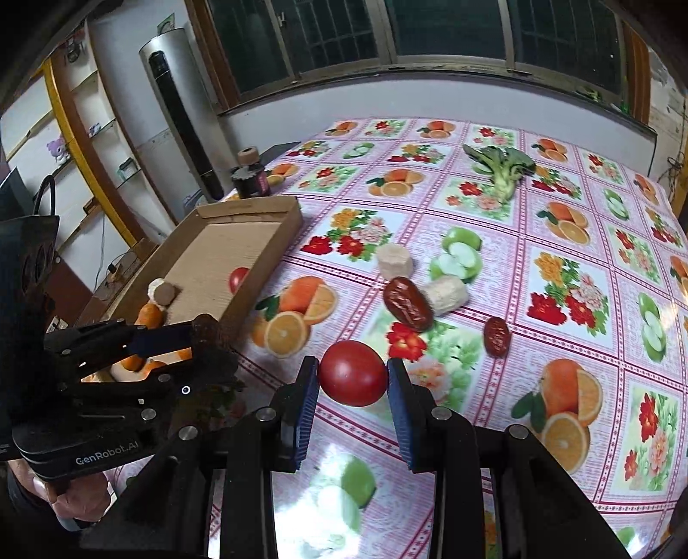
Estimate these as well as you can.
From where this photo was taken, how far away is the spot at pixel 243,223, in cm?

36.1

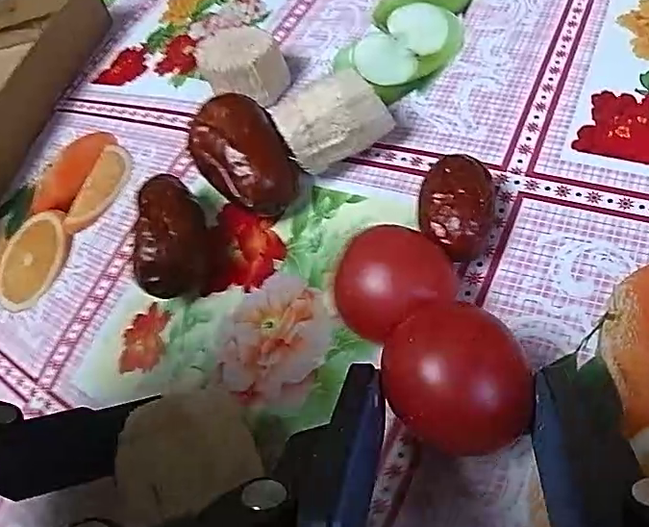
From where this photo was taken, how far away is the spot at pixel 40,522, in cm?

16.2

